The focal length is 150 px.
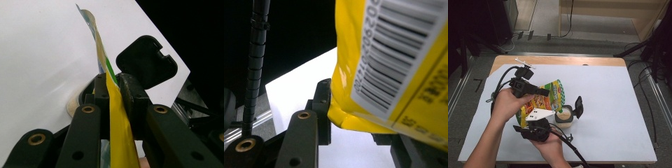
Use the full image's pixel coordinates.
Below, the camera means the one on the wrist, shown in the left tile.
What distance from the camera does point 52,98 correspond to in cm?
26.4

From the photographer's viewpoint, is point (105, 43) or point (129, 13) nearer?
point (105, 43)

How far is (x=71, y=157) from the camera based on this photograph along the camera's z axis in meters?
0.049

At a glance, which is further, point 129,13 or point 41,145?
point 129,13

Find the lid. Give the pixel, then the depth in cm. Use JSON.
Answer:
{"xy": [146, 61], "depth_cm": 22.1}

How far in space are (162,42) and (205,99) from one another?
45.19 inches

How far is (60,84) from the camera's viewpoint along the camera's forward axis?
279 millimetres

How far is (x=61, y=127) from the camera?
0.844 feet

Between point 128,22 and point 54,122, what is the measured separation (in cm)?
33.9

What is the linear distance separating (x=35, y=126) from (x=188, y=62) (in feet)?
3.989

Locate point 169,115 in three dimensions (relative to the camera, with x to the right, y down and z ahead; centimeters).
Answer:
(2.6, 1.4, 7.2)

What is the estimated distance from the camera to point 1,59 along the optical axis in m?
0.236

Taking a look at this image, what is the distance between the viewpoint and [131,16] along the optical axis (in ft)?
1.483

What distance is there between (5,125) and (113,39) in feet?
0.973

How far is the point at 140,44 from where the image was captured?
8.29 inches

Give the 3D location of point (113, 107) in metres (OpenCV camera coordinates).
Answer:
(0.001, 0.013, 0.087)

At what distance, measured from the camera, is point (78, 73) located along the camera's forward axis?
0.307 meters

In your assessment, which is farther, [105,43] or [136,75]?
[105,43]
